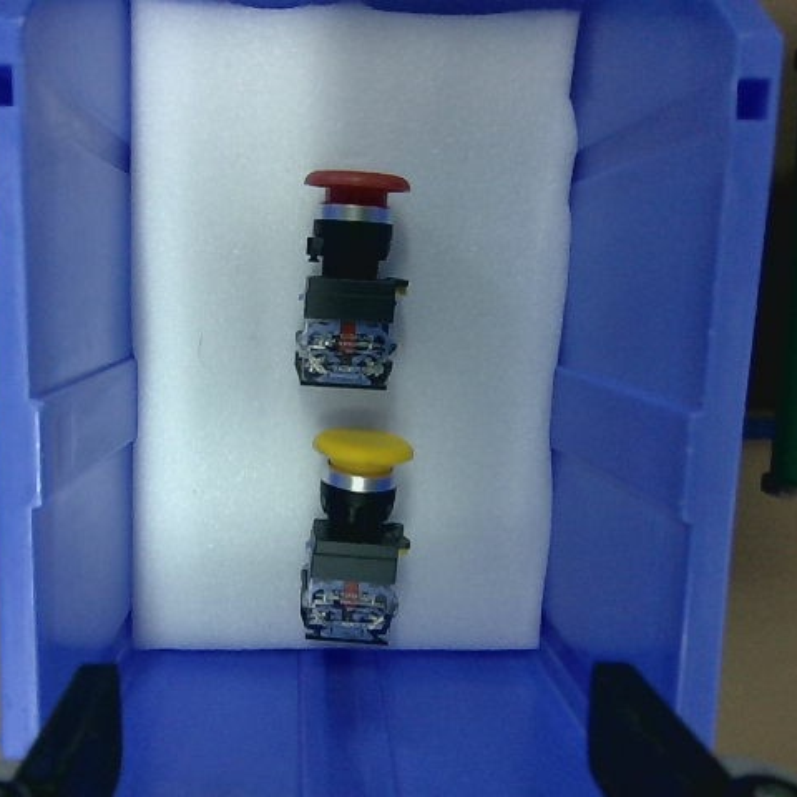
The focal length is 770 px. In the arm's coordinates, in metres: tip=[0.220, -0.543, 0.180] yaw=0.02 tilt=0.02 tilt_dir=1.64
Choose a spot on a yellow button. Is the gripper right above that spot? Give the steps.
Yellow button: pixel (356, 532)
Spot straight below the gripper: (337, 521)
Offset right in the image ≈ 0.007 m
Offset up in the image ≈ -0.004 m
Image right, in the arm's axes = (cos(yaw), sin(yaw)) = (cos(0.02), sin(0.02)) = (1.000, 0.020)
Image up, in the arm's axes = (-sin(yaw), cos(yaw)) = (-0.020, 1.000)
Move = offset right × image right + offset up × image up = 0.007 × (1.000, 0.020) + (-0.004) × (-0.020, 1.000) = (0.007, -0.004) m
Target = tip + move = (0.220, -0.543) + (0.007, -0.004) = (0.227, -0.547) m
Distance to move = √(0.007² + (-0.004)²) = 0.008 m
Lined up (within 0.02 m)? 0.008 < 0.02, so yes
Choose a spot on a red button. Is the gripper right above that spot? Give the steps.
Red button: pixel (347, 274)
Spot straight below the gripper: (337, 521)
Offset right in the image ≈ 0.006 m
Offset up in the image ≈ 0.091 m
Image right, in the arm's axes = (cos(yaw), sin(yaw)) = (cos(0.02), sin(0.02)) = (1.000, 0.020)
Image up, in the arm's axes = (-sin(yaw), cos(yaw)) = (-0.020, 1.000)
Move = offset right × image right + offset up × image up = 0.006 × (1.000, 0.020) + 0.091 × (-0.020, 1.000) = (0.004, 0.091) m
Target = tip + move = (0.220, -0.543) + (0.004, 0.091) = (0.224, -0.452) m
Distance to move = √(0.004² + 0.091²) = 0.091 m
Lined up (within 0.02 m)? 0.091 ≥ 0.02, so no
